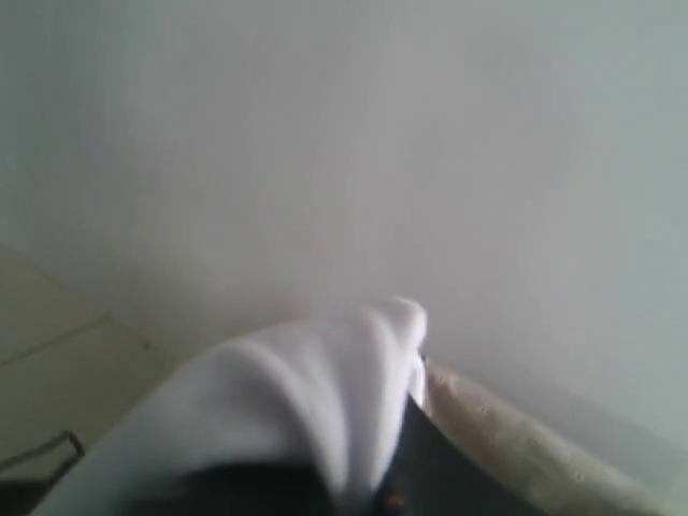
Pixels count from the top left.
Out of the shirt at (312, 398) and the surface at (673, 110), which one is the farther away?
The surface at (673, 110)

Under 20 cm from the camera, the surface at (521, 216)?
No

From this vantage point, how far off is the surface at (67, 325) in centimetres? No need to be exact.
Approx. 66 cm

